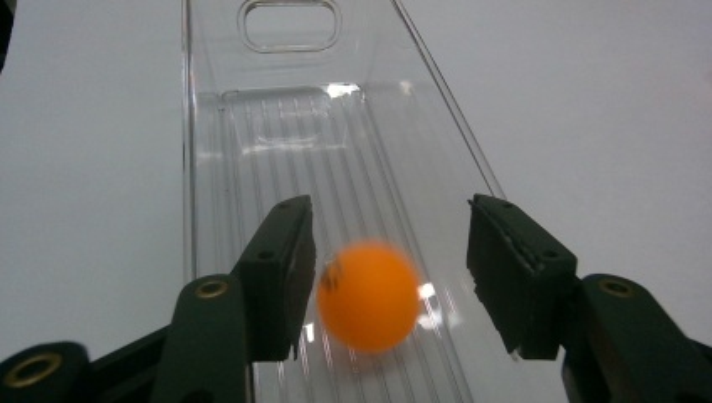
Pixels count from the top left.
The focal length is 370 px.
I want to know how far point (638, 219) is from the camera. In centimetres, please. -> 22.1 centimetres.
I want to know how far point (565, 99) is from the camera. In centimetres, please. -> 27.1 centimetres.
I want to know how far point (264, 103) is from the camera. In centimetres, please. -> 22.8 centimetres.
I want to know how far point (76, 331) is from the camera. In centimetres, please. -> 15.3 centimetres.
I want to know how far point (227, 256) is from the camera. In centimetres, please. -> 17.5 centimetres.
I want to know how far point (657, 89) is from the camera. In centimetres, please. -> 29.3 centimetres.
